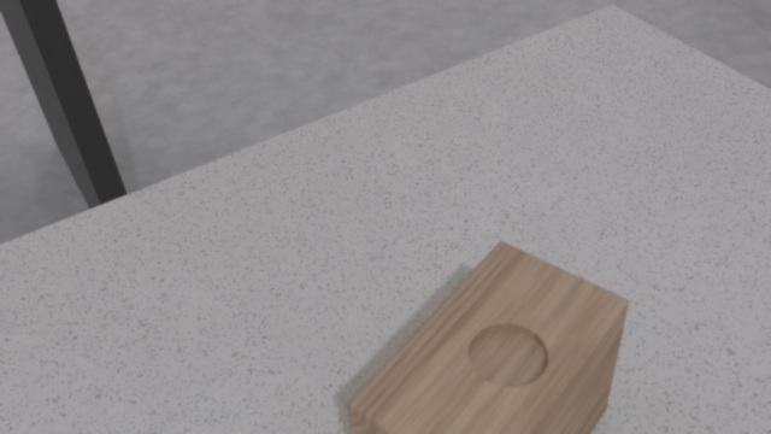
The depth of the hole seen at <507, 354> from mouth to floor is 4 millimetres.
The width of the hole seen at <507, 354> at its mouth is 23 millimetres.
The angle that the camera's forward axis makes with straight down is 48°.
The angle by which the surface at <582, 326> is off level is 0°.
